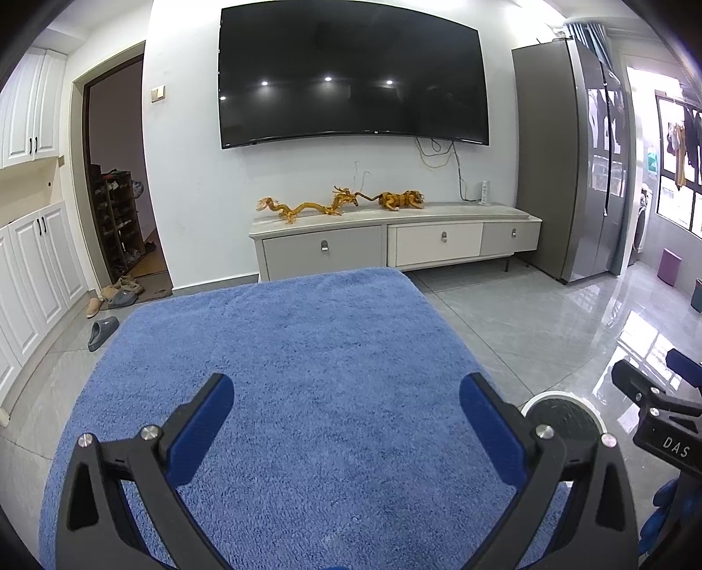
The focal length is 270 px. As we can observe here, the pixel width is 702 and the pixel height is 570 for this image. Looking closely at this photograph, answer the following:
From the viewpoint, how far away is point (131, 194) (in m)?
2.151

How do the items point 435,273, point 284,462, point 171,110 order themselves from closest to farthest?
point 284,462
point 171,110
point 435,273

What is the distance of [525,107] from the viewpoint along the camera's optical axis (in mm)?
1245

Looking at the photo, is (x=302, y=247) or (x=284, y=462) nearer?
(x=284, y=462)

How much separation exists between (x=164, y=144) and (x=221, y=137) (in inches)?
14.23

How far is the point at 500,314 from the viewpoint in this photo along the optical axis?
3.907 feet

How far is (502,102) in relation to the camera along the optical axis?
1.288m

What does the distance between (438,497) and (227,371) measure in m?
0.279

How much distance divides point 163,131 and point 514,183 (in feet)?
7.601

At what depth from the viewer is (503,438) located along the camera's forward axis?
0.065m

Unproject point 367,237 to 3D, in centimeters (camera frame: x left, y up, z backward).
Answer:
(-9.4, 27.2, -124.0)

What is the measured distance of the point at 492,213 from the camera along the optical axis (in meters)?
1.392

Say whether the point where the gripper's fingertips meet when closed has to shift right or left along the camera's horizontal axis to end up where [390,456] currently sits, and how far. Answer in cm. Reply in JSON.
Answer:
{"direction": "right", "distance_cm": 3.9}

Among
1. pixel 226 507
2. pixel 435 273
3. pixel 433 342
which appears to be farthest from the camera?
pixel 435 273

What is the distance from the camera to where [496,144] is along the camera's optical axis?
4.720ft

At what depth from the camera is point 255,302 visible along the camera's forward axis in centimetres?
45.5

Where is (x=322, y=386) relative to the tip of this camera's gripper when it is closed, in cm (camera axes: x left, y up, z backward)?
(2.7, -6.7, -15.8)

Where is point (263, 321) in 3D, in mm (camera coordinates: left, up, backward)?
(132, -40, -406)

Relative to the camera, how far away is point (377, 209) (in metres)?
1.347

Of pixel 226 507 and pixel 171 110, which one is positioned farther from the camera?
pixel 171 110

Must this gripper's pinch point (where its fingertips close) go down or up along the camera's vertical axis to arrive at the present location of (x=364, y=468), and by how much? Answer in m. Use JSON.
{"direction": "down", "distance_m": 0.116}

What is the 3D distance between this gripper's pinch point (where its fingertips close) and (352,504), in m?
0.140

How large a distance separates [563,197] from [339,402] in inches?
73.48

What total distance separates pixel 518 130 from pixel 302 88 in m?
1.546

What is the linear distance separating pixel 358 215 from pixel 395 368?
1053 mm

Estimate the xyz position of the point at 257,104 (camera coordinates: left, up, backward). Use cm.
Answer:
(42.8, 91.8, -99.5)

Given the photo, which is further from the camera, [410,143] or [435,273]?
[435,273]
